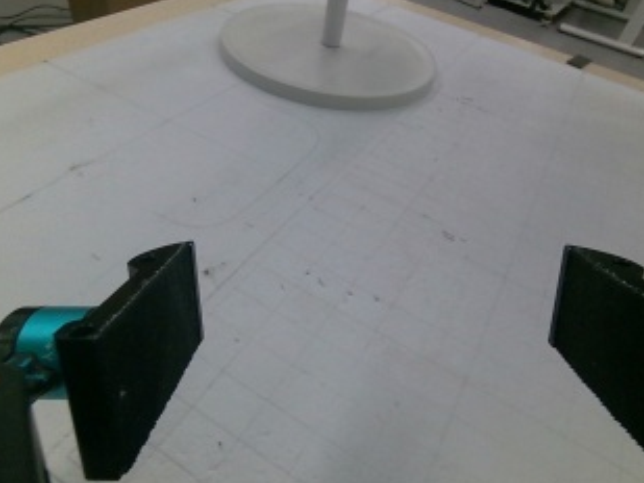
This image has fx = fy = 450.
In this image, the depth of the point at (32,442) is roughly 5.1 centimetres.
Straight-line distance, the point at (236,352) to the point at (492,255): 16.5 centimetres.
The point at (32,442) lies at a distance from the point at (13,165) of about 27.8 centimetres.
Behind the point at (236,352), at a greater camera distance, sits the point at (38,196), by 5.3 centimetres.
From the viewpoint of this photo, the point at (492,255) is 27.4 centimetres away.
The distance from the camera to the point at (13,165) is 27.3 centimetres.
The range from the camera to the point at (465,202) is 30.8 centimetres.
